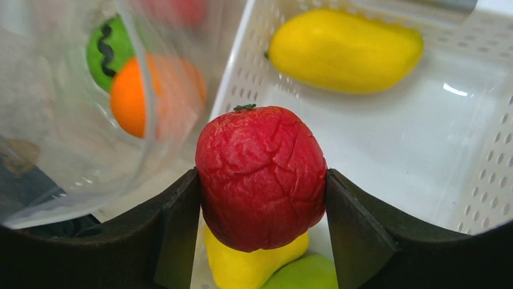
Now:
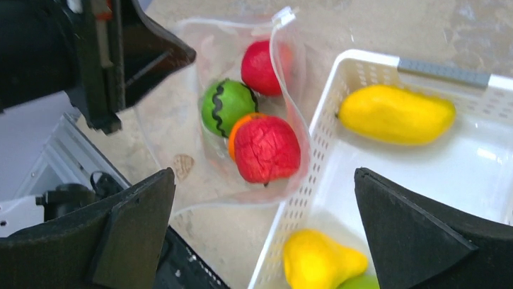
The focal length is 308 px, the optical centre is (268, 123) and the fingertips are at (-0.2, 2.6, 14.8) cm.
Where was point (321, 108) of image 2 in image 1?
[239, 48]
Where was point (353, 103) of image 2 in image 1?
[287, 38]
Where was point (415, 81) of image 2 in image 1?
[372, 2]
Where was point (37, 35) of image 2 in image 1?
out of view
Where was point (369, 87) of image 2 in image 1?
[309, 13]
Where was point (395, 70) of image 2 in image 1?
out of view
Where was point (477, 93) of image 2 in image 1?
[456, 19]
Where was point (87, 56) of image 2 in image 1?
out of view
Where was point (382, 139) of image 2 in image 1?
[327, 86]
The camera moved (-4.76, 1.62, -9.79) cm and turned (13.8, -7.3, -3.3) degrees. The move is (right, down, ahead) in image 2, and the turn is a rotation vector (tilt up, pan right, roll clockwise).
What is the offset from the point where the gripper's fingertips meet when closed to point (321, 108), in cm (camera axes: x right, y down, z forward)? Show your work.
Match in image 1: (239, 48)
Lens distortion: small
With the camera's turn undone = (239, 48) rotated by (-13.8, 7.3, 3.3) degrees = (281, 123)
Disparity in x = 281 − 321 = -40 px
Pixels from centre = 281 − 268 = 13 px
Depth = (focal length × move right − pixels from centre × move ahead) / disparity = (308 × (-4.76) − 13 × (-9.79)) / (-40) = (-1466.08 − (-127.27)) / (-40) = -1338.81 / (-40) = 33.5 cm
Right of the camera = (x − centre x) × depth / focal length = (321 − 268) × 33.5 / 308 = 5.8 cm
Down from the camera = (y − centre y) × depth / focal length = (108 − 123) × 33.5 / 308 = -1.6 cm
Offset = (right, down, depth) − fingertips = (5.8, -1.6, 33.5) − (-0.2, 2.6, 14.8) = (6.0, -4.2, 18.7) cm
If I closed now, would that point be between the fingertips? no
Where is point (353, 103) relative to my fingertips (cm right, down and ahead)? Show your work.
Match in image 1: (287, 38)
Lens distortion: small
With the camera's turn undone = (287, 38) rotated by (-13.8, 7.3, 3.3) degrees = (328, 116)
Disparity in x = 328 − 353 = -25 px
Pixels from centre = 328 − 268 = 60 px
Depth = (focal length × move right − pixels from centre × move ahead) / disparity = (308 × (-4.76) − 60 × (-9.79)) / (-25) = (-1466.08 − (-587.4)) / (-25) = -878.68 / (-25) = 35.1 cm
Right of the camera = (x − centre x) × depth / focal length = (353 − 268) × 35.1 / 308 = 9.7 cm
Down from the camera = (y − centre y) × depth / focal length = (103 − 123) × 35.1 / 308 = -2.3 cm
Offset = (right, down, depth) − fingertips = (9.7, -2.3, 35.1) − (-0.2, 2.6, 14.8) = (9.9, -4.9, 20.3) cm
If I closed now, would that point be between the fingertips? no
